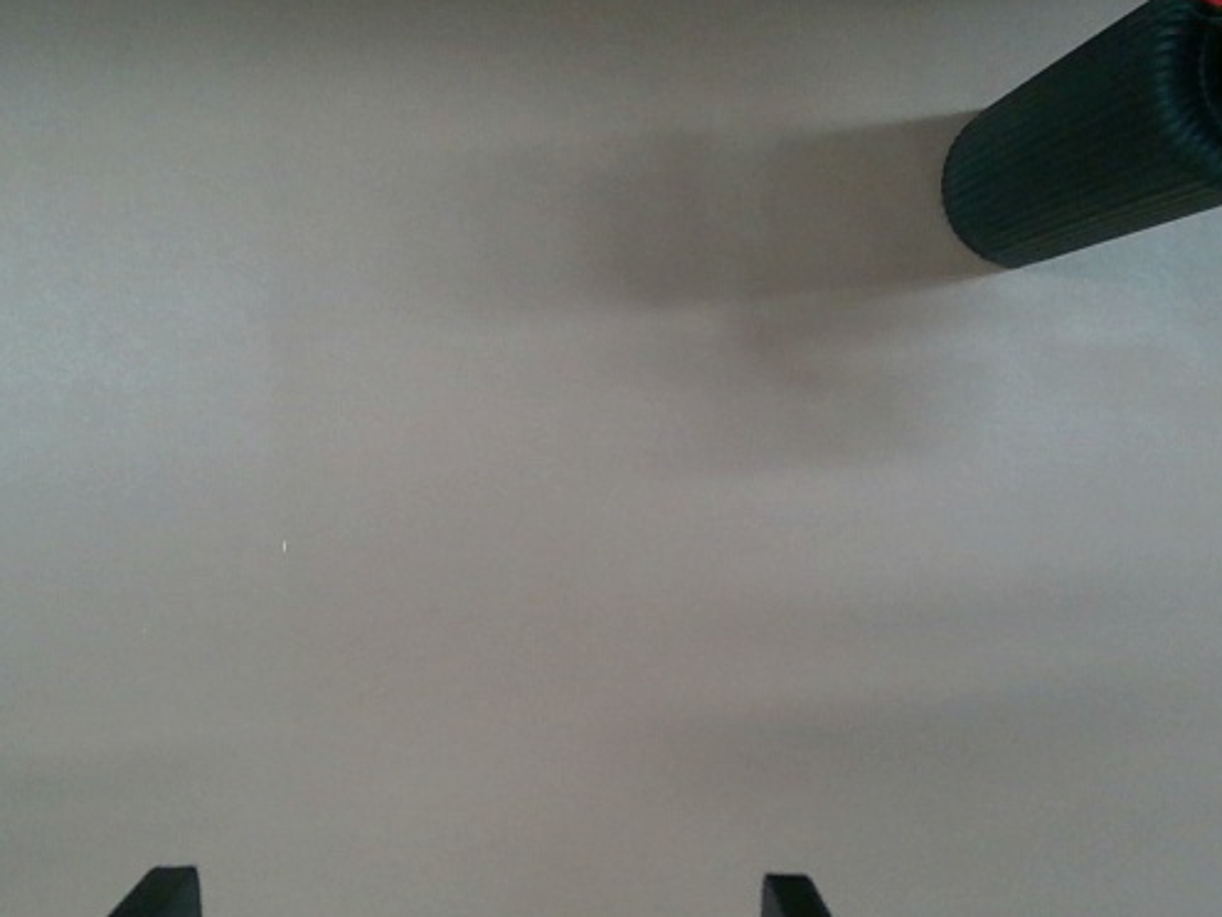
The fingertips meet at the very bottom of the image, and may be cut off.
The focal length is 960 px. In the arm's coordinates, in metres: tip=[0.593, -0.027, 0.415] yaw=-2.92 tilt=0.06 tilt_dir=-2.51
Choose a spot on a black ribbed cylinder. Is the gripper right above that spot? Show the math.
Black ribbed cylinder: at (1119, 141)
Going straight down, the gripper lands at: (490, 587)
Gap right in the picture ≈ 0.282 m
Gap up in the picture ≈ 0.212 m
Picture right, in the arm's axes = (cos(yaw), sin(yaw)) = (cos(-2.92), sin(-2.92)) = (-0.976, -0.220)
Picture up, in the arm's axes = (-sin(yaw), cos(yaw)) = (0.220, -0.976)
Move = gap right * picture right + gap up * picture up = 0.282 * (-0.976, -0.220) + 0.212 * (0.220, -0.976) = (-0.229, -0.269) m
New position = tip + move = (0.593, -0.027) + (-0.229, -0.269) = (0.364, -0.296) m
Length of the move = sqrt((-0.229)^2 + (-0.269)^2) = 0.353 m
Lined up (within 0.02 m)? 0.353 >= 0.02, so no
